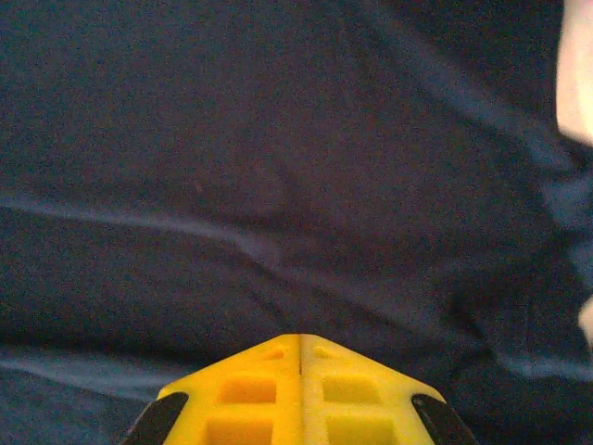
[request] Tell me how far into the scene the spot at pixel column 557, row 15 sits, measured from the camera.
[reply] Looks like 19.2 centimeters.
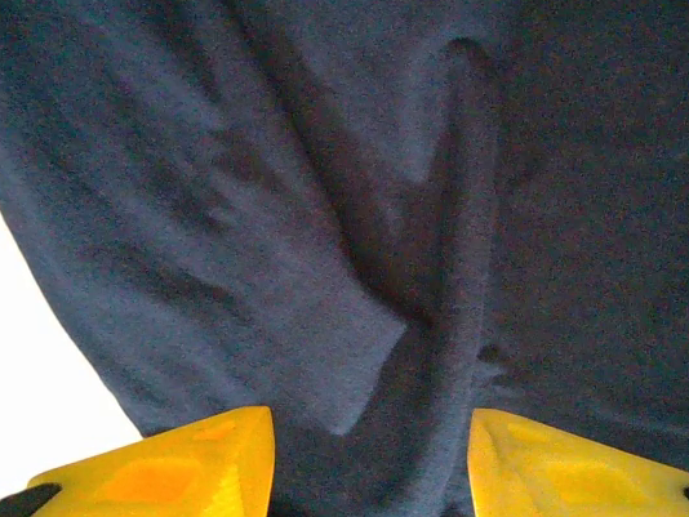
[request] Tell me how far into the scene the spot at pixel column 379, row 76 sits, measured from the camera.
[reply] Looks like 17.9 centimeters.
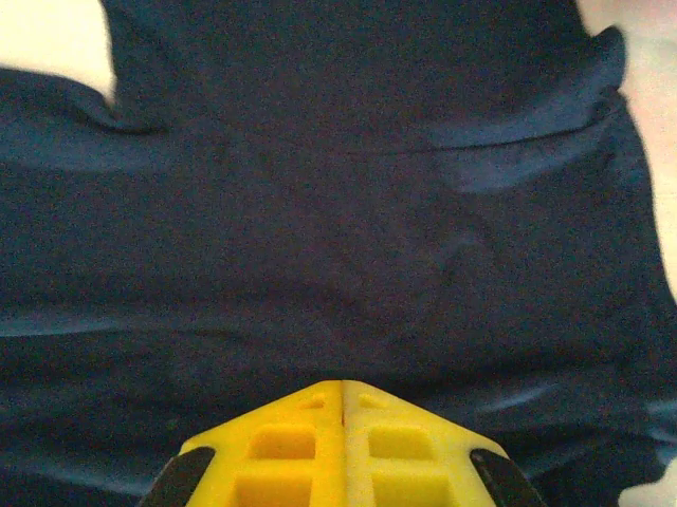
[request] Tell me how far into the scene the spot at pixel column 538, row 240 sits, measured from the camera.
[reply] Looks like 18.2 centimeters.
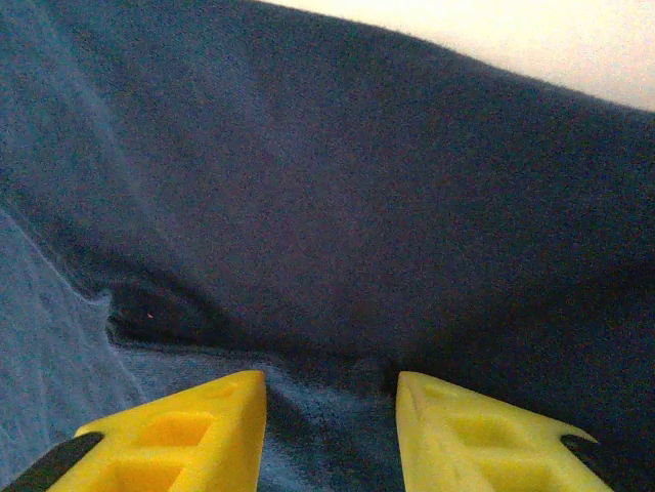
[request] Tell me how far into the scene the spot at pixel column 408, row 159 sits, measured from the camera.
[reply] Looks like 8.8 centimeters.
